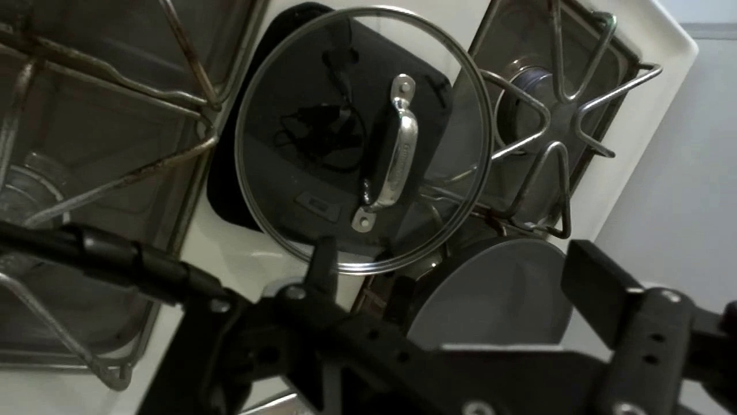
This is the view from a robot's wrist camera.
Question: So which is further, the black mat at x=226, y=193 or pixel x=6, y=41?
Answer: The black mat at x=226, y=193.

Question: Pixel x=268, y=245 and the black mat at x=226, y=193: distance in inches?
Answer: 2.3in.

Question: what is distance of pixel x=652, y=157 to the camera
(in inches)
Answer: 20.5in.

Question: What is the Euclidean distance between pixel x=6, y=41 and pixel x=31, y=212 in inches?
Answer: 4.0in.

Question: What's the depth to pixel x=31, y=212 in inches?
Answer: 10.5in.

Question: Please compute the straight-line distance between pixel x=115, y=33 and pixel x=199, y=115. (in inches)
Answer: 2.6in.

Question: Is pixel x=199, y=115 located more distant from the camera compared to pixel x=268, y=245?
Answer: No.

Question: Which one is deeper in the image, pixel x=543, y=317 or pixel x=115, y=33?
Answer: Pixel x=543, y=317.

